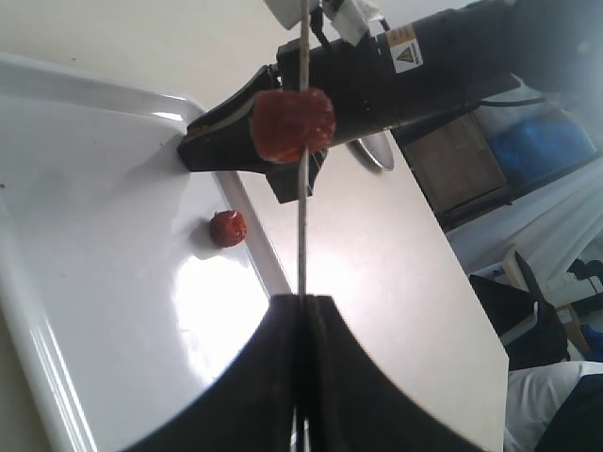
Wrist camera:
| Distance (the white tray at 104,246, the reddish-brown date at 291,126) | 16 centimetres |
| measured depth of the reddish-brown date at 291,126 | 12 centimetres |
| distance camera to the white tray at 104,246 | 24 centimetres |
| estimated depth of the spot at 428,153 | 359 centimetres |
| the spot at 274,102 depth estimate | 12 centimetres |
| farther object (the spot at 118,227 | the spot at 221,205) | the spot at 221,205 |
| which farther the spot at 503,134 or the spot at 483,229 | the spot at 503,134 |
